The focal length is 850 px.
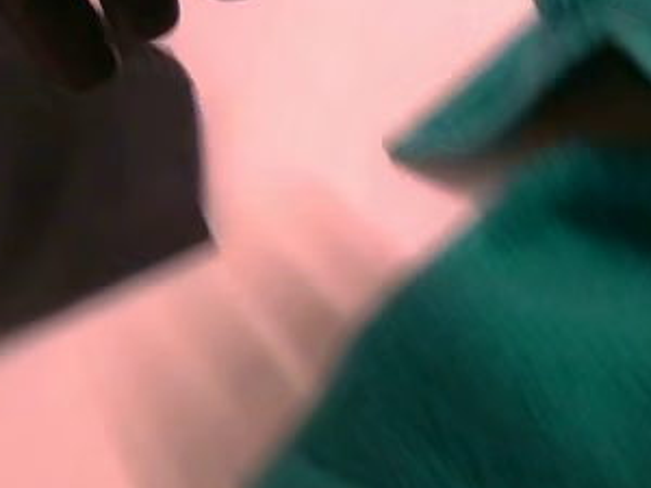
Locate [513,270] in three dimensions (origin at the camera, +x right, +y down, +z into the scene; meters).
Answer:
(0.053, 0.007, 0.236)

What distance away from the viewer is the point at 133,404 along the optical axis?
26.9 cm

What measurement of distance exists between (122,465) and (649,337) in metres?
0.16

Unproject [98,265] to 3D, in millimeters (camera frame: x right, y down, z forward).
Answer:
(-79, 8, 305)

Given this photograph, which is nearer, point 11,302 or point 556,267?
point 556,267

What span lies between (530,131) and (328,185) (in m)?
0.07

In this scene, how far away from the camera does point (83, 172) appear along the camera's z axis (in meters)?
0.32

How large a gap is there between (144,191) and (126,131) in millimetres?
30

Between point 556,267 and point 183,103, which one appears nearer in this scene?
point 556,267

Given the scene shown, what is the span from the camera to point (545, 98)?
284 mm

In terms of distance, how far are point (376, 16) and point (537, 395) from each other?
0.20 meters

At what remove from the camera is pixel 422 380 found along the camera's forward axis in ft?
0.75

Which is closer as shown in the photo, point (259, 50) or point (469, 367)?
point (469, 367)

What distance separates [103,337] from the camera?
0.951 ft

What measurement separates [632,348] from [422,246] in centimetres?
8.1

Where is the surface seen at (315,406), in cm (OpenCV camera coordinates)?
(-0.2, 4.6, 24.2)

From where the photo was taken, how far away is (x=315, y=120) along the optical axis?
0.33m

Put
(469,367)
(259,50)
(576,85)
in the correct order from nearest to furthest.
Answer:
(469,367)
(576,85)
(259,50)

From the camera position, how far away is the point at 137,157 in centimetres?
32.3

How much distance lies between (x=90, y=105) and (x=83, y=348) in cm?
9.8

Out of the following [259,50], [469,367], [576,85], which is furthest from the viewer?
[259,50]

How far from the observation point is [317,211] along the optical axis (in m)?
0.29

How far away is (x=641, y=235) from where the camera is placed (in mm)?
234
